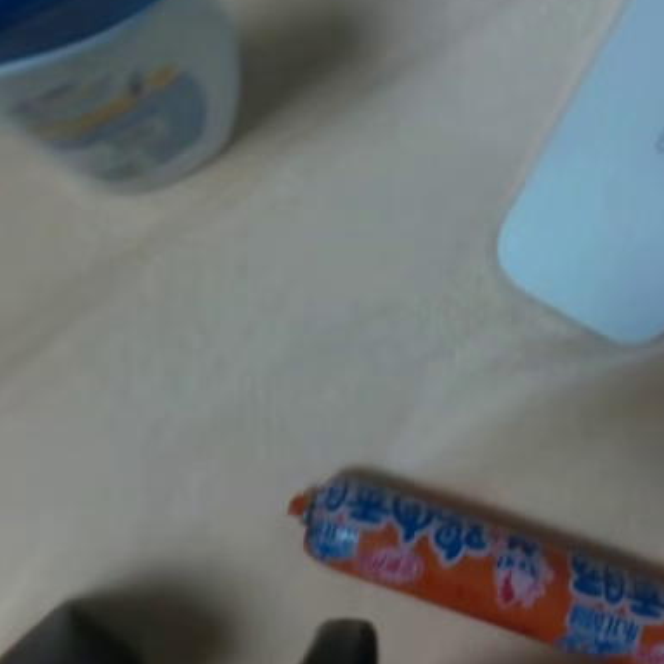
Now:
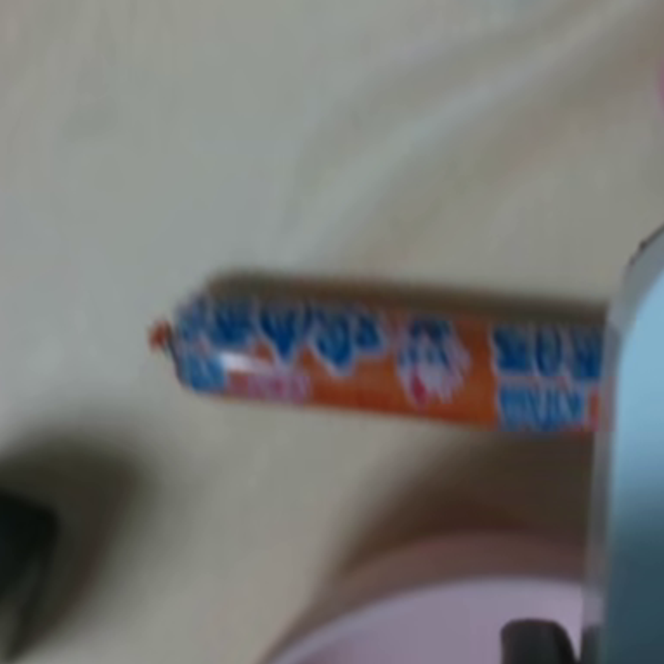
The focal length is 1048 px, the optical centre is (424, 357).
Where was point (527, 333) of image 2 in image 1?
[598, 565]
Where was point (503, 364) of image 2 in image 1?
[578, 586]
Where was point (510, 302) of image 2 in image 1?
[578, 543]
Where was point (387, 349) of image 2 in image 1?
[489, 552]
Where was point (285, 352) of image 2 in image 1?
[408, 537]
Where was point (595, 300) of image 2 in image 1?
[645, 556]
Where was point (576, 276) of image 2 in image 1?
[634, 533]
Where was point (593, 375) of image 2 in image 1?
[648, 611]
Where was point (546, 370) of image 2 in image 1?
[612, 598]
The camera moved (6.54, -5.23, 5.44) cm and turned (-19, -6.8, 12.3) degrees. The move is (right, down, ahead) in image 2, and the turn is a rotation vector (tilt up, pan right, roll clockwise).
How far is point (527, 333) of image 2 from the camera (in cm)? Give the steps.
Match in image 1: (598, 565)
Lens distortion: small
Corrected for the turn = (598, 565) rotated by (19, 6.8, -12.3) degrees = (732, 160)
Disparity in x = 732 - 527 = 205 px
Pixels from centre = 732 - 424 = 308 px
Depth = (focal length * move right - pixels from centre * move ahead) / disparity = (1048 * 6.54 - 308 * 5.44) / 205 = (6853.92 - 1675.52) / 205 = 5178.4 / 205 = 25.3 cm
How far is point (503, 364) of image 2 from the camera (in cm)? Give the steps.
Match in image 1: (578, 586)
Lens distortion: small
Corrected for the turn = (578, 586) rotated by (19, 6.8, -12.3) degrees = (714, 186)
Disparity in x = 714 - 503 = 211 px
Pixels from centre = 714 - 424 = 290 px
Depth = (focal length * move right - pixels from centre * move ahead) / disparity = (1048 * 6.54 - 290 * 5.44) / 211 = (6853.92 - 1577.6) / 211 = 5276.32 / 211 = 25.0 cm
